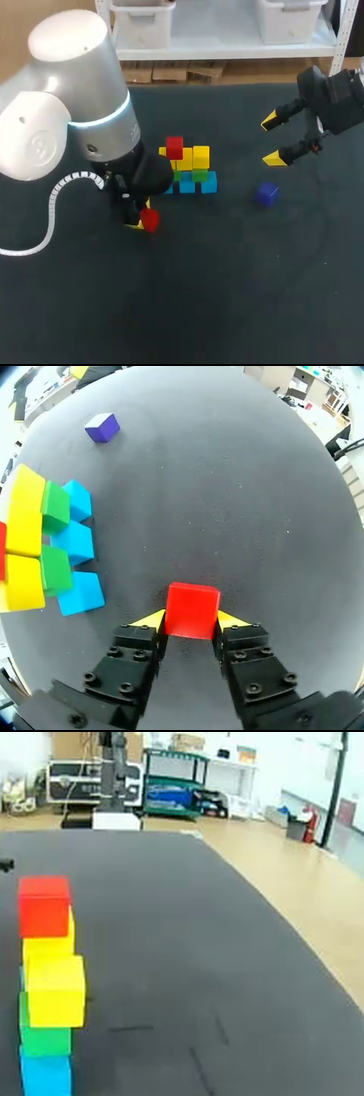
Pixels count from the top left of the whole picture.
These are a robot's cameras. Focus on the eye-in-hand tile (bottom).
[request] For this image, is the camera closer to pixel (355,895) or not, when compared with pixel (83,1047)? Yes or no?
[reply] No
[request] Given 700 millimetres, is pixel (170,1040) nearer the camera than that? Yes or no?
[reply] Yes
[request] How much distance lies between pixel (83,1047) and pixel (64,1013), point to point? (in millimeters) Number only.
[reply] 82
[request] Where along the depth axis is pixel (159,1003), counting from the camera? (in millimeters) Number only.
[reply] 318
[request] Give the depth of pixel (180,853) relative to the camera. (in millimeters) Number only.
[reply] 680
